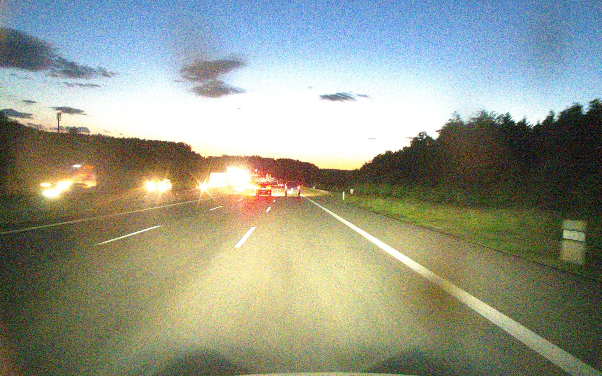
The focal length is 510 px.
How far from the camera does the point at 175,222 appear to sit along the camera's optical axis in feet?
68.7

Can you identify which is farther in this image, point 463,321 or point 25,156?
point 25,156

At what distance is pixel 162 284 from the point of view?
7925 millimetres

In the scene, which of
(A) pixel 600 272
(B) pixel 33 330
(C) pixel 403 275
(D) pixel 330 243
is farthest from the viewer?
(D) pixel 330 243

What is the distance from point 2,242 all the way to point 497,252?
12.8 m

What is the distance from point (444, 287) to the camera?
8.13 metres

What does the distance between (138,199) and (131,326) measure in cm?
3015

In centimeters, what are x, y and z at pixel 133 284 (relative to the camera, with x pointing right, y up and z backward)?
(-267, -147, -783)

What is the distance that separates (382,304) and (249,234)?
9838mm

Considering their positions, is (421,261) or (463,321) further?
(421,261)

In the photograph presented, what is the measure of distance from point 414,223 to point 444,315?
1695cm

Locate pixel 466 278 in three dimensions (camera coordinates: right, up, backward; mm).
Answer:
(2876, -1591, -9079)

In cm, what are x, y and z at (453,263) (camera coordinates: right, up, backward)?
(314, -159, -1073)

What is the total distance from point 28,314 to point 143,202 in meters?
30.1

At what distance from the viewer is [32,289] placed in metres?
7.36

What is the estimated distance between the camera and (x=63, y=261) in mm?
10021

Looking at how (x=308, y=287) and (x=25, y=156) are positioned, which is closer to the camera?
(x=308, y=287)

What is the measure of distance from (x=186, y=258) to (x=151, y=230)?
6818mm

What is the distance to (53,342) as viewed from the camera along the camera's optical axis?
5.00 meters

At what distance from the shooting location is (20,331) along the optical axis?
5.28 metres

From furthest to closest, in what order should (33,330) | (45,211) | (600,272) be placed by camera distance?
(45,211) > (600,272) > (33,330)

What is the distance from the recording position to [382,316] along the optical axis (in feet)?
20.0

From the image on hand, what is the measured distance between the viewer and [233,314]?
20.1 feet
